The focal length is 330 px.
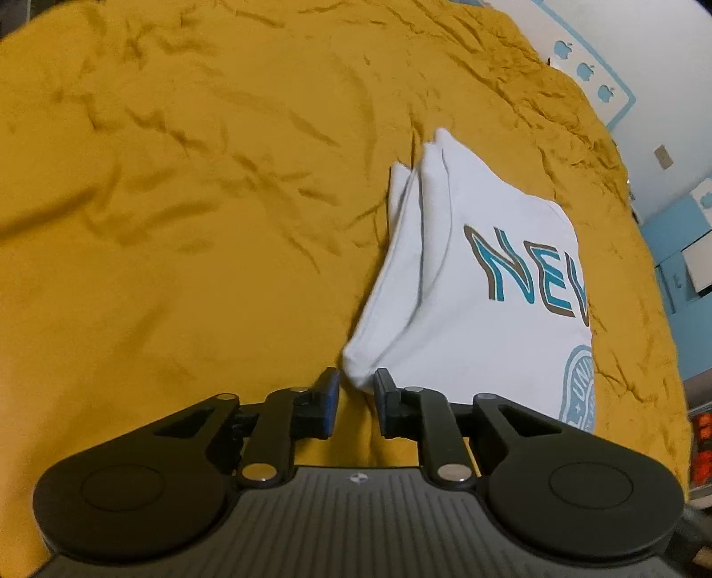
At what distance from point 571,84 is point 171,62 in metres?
1.53

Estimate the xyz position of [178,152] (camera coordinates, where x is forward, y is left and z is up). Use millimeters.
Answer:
(188, 123, 99)

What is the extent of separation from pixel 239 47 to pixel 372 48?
0.27 m

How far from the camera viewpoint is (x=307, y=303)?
18.2 centimetres

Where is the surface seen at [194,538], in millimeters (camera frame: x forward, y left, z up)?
(40, 28, -41)

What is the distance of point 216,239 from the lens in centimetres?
17.3

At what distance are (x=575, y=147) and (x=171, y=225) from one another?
3.504 ft

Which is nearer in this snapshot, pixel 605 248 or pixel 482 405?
pixel 482 405

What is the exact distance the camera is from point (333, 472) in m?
0.06

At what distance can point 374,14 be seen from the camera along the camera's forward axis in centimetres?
59.1

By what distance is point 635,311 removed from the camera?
0.46m

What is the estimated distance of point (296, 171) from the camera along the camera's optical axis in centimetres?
23.2

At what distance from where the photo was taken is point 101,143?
161 mm

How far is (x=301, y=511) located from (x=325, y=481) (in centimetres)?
1.0

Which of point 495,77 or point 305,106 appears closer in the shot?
point 305,106

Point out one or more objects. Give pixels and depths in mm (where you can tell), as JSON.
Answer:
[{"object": "mustard-yellow bedspread", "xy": [187, 214], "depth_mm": 171}, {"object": "folded white t-shirt", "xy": [481, 285]}]

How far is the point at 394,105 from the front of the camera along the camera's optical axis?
1.190ft

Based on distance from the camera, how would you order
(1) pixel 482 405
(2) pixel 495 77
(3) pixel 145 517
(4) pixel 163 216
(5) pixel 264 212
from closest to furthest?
1. (3) pixel 145 517
2. (1) pixel 482 405
3. (4) pixel 163 216
4. (5) pixel 264 212
5. (2) pixel 495 77
